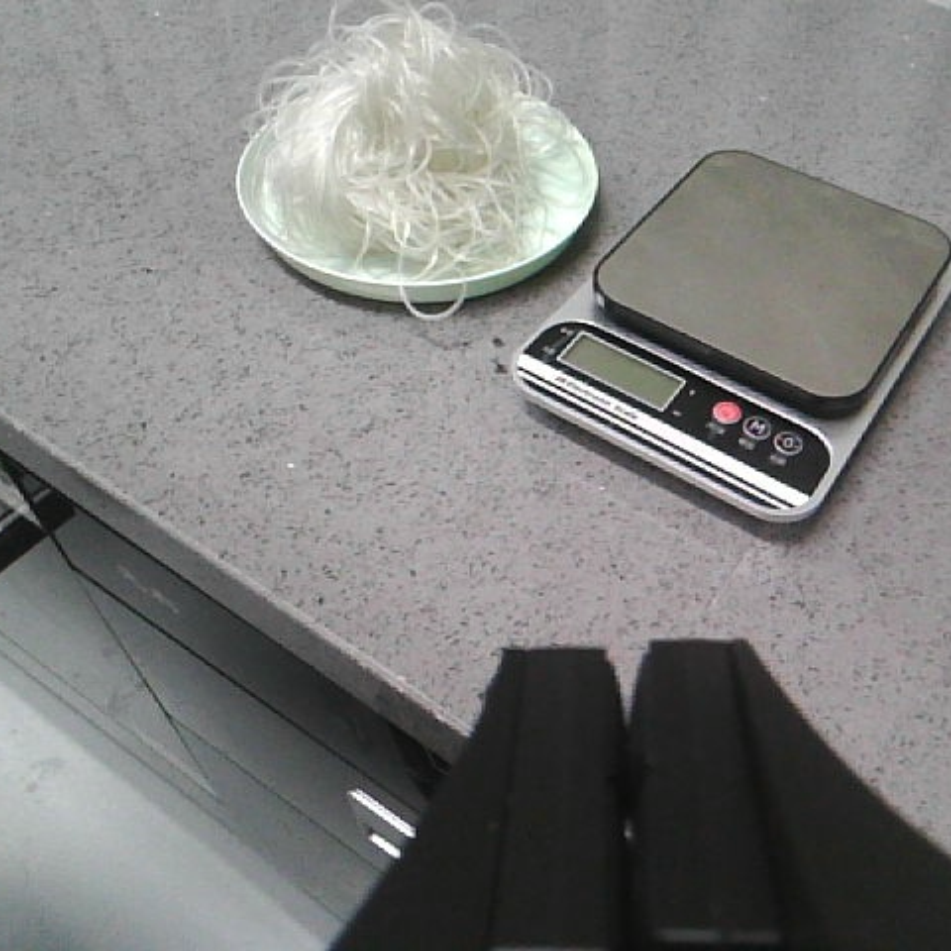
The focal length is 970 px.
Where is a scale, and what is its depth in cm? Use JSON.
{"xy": [736, 345], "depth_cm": 42.0}
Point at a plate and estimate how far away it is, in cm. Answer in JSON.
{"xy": [567, 169], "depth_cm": 53.0}
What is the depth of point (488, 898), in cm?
7.7
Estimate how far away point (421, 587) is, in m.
0.373
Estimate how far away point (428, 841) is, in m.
0.085
